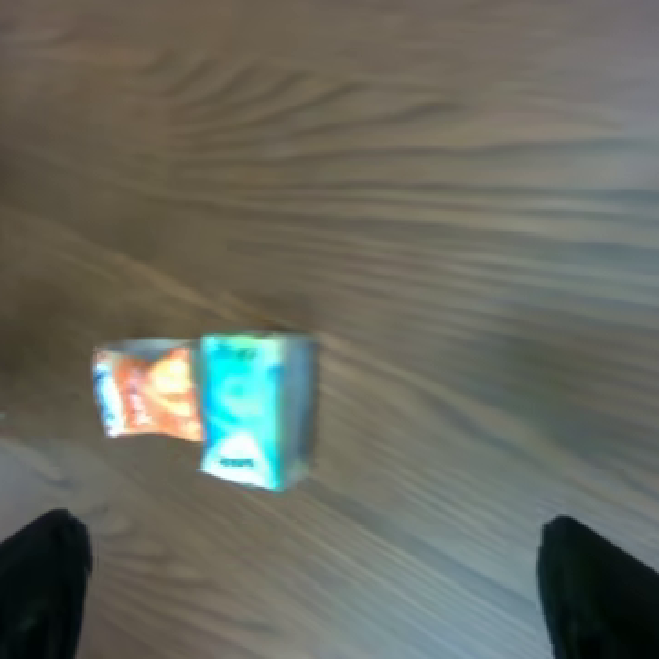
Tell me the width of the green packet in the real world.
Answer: 54 millimeters, roughly.
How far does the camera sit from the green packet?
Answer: 278 millimeters, roughly.
